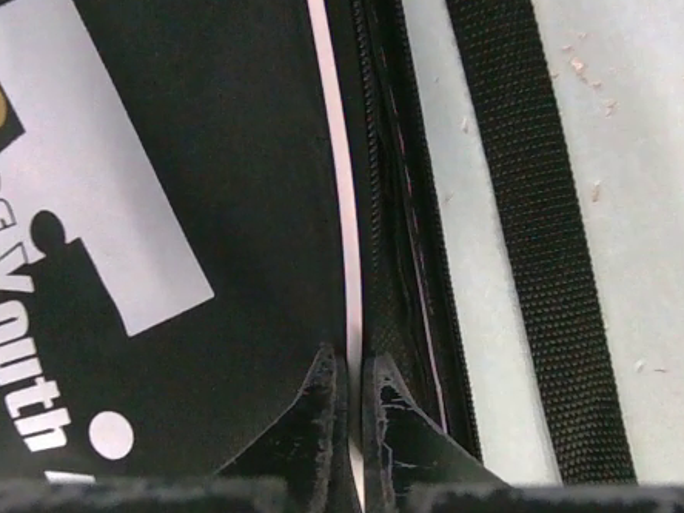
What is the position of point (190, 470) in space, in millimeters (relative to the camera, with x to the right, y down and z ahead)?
(-38, 55, 168)

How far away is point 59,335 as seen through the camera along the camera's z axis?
0.17 m

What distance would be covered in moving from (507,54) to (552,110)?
0.02 metres

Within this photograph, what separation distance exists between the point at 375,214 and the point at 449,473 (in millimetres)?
88

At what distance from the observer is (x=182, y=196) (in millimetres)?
160

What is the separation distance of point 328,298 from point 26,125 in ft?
0.28

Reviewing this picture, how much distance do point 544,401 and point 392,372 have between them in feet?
0.20

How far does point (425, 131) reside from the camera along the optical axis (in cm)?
16.3

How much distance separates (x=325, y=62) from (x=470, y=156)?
42mm

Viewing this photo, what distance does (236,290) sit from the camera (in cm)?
16.0

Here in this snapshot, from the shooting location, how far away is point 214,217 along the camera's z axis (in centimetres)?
15.9

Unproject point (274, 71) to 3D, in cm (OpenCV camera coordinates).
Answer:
(-1.5, -4.1, 15.2)

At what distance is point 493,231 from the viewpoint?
0.16m

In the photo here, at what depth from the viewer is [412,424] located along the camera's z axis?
3.82 inches

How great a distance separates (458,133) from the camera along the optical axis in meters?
0.16

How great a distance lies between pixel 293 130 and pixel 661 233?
90 mm

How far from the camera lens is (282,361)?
16.0cm

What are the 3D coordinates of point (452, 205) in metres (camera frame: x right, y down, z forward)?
(0.028, -0.013, 0.165)
